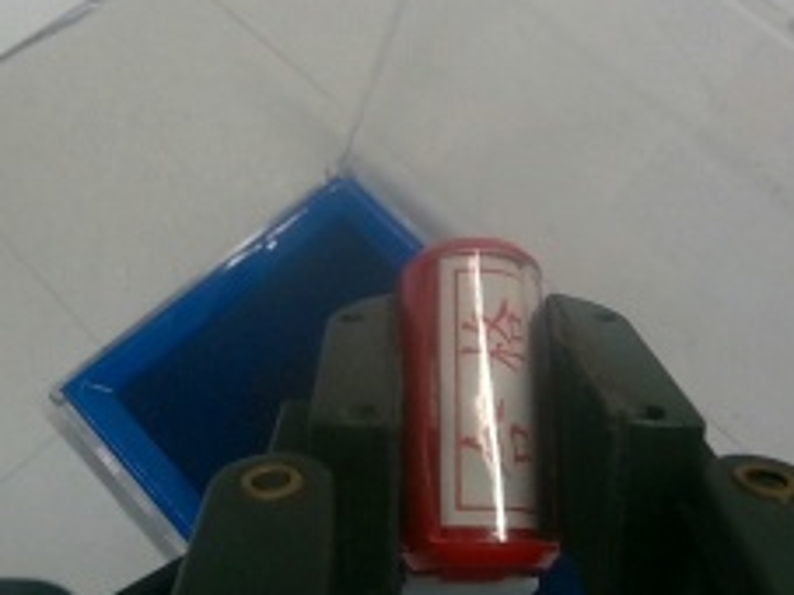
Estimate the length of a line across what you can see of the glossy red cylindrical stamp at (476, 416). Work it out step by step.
Real span ≈ 4.3 cm
Edges: (474, 239), (479, 579)
Span in the image = √((479 − 474)² + (579 − 239)²) = 340 px
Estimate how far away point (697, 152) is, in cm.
21.8
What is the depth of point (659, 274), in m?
0.20
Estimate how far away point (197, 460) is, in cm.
15.9
